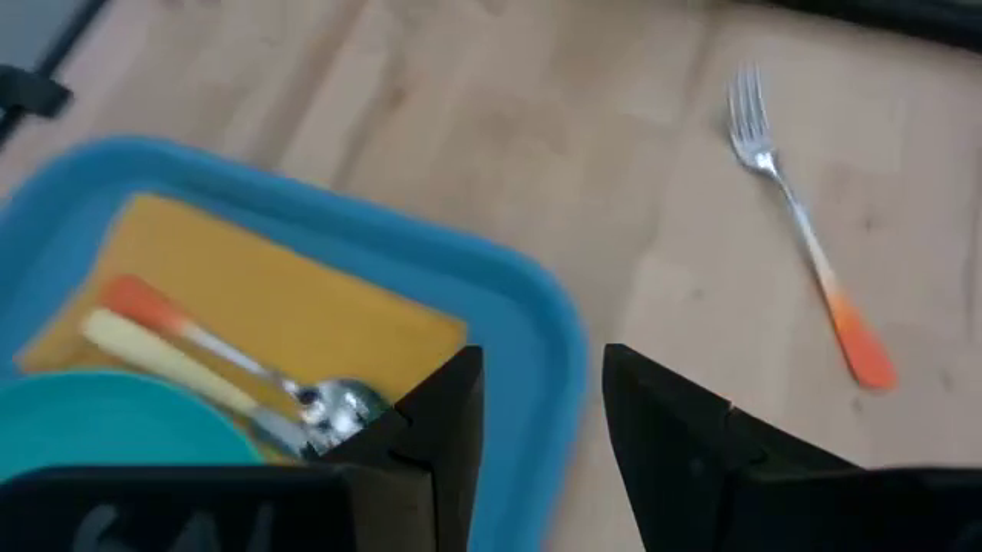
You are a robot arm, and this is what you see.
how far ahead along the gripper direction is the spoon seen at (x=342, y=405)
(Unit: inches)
approximately 4.6 in
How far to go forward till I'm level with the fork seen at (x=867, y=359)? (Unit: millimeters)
approximately 139 mm
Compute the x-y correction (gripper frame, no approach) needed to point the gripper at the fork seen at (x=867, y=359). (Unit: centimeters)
right 19.4 cm, down 8.0 cm
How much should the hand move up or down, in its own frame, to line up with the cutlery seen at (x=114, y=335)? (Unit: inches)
down 2.6 in
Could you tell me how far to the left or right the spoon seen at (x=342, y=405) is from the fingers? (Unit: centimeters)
left 8.7 cm
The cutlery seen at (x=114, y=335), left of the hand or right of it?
left
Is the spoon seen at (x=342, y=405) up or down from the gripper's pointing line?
down
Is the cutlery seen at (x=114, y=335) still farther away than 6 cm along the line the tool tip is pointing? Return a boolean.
true
